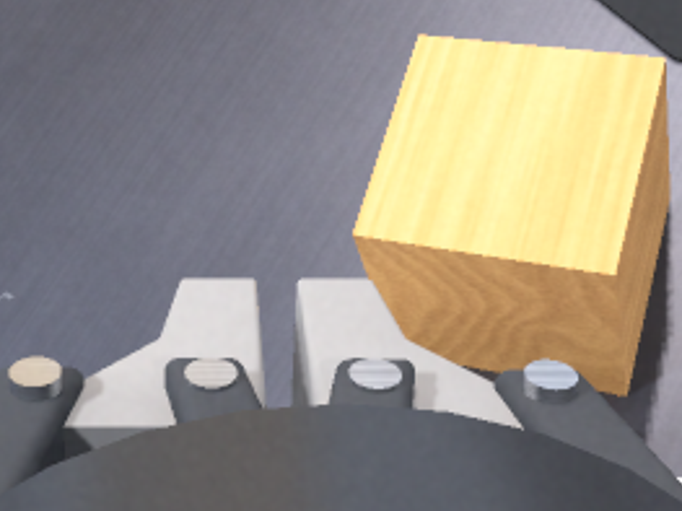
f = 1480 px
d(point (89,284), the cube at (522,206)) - 8.2 centimeters.
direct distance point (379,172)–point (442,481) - 12.1 centimeters.
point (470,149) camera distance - 20.1 centimeters.
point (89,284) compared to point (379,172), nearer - Point (379,172).
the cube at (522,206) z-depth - 19.5 centimeters.
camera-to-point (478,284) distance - 19.9 centimeters.
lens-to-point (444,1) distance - 26.0 centimeters.
